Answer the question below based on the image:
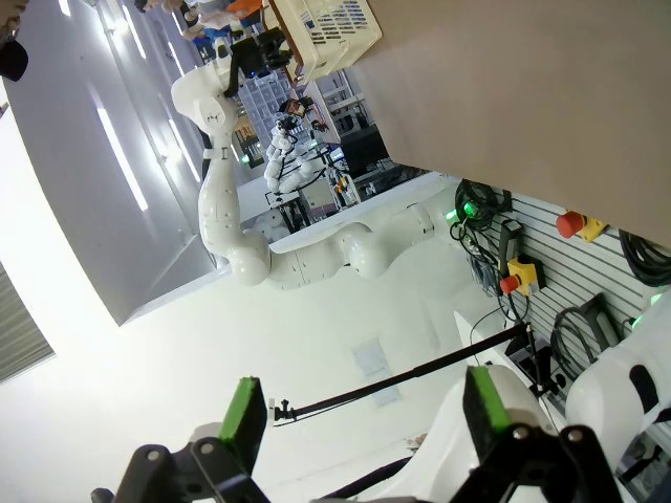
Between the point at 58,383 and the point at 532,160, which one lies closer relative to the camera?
the point at 532,160

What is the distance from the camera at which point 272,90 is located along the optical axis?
433.0cm

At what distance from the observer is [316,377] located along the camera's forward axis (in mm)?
1431

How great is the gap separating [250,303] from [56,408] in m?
1.312

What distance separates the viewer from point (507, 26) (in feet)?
1.272

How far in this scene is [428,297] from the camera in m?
1.356

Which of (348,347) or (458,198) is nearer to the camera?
(458,198)

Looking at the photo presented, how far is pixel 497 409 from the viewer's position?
100mm

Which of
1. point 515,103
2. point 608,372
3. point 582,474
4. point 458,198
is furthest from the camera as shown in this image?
point 458,198

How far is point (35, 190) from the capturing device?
5.561 ft

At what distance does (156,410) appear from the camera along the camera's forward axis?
1.502 m

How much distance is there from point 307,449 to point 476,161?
135.1 cm

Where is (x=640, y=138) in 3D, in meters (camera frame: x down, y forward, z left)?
(-0.126, 0.276, -0.317)

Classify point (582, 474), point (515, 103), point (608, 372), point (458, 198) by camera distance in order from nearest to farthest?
point (582, 474) → point (608, 372) → point (515, 103) → point (458, 198)

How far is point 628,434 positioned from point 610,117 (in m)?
0.345

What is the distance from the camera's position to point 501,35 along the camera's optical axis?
0.411 m

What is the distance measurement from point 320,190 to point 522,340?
9.193ft

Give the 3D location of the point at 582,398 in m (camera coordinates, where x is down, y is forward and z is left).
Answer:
(0.156, 0.351, -0.295)

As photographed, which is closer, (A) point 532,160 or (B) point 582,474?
(B) point 582,474

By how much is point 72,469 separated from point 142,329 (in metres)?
1.192

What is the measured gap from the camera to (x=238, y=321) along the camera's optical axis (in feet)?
4.565

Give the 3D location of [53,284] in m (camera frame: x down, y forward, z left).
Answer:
(0.118, 1.757, 1.524)

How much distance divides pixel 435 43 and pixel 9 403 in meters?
2.588
